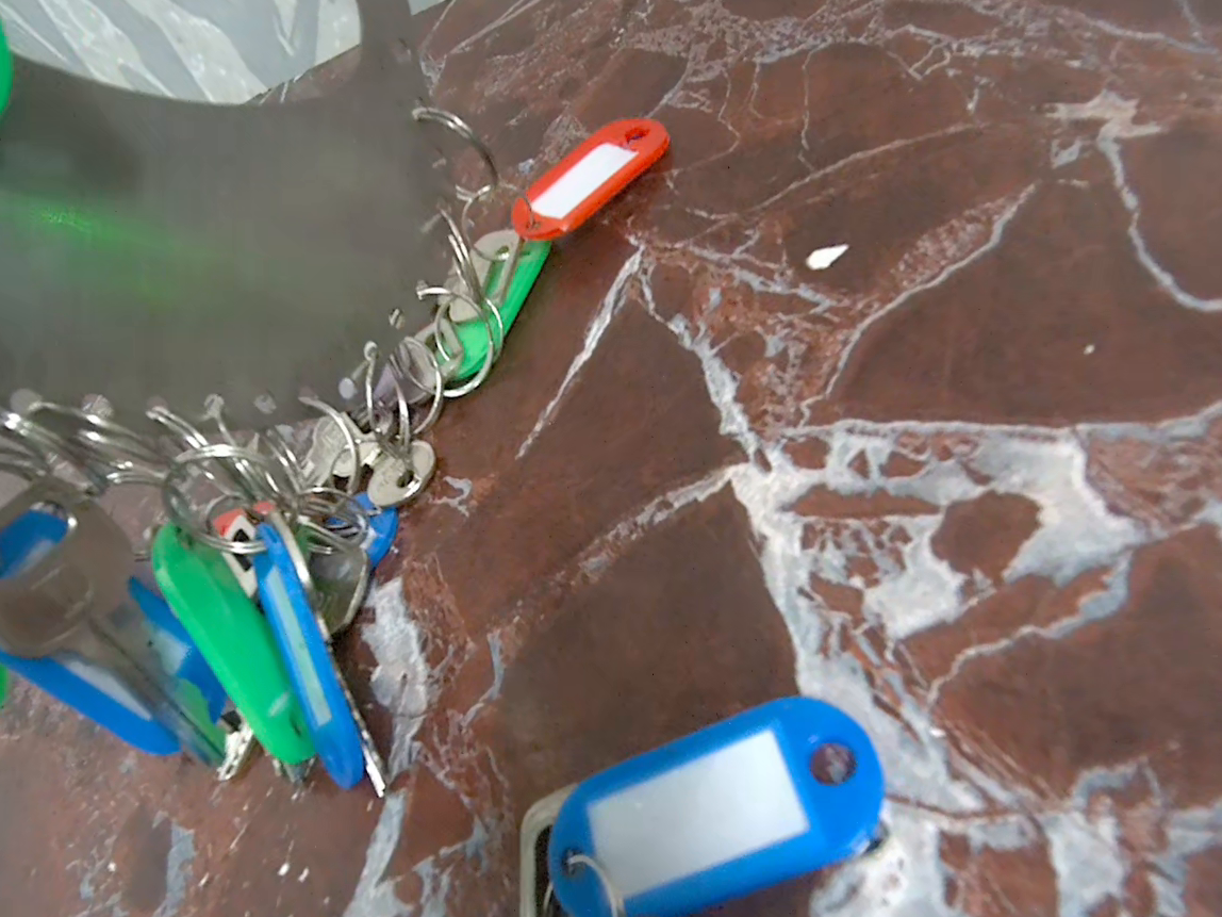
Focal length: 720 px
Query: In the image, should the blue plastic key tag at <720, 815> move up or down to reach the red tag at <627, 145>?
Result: Up
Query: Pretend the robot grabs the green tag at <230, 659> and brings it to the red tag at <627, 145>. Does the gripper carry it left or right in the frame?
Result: Right
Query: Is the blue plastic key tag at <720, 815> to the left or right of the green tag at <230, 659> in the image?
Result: Right
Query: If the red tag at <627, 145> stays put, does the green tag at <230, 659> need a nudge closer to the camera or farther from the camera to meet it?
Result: Farther
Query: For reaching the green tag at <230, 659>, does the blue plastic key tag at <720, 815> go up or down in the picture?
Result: Up
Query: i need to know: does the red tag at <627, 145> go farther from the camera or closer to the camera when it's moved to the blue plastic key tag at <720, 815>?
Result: Closer
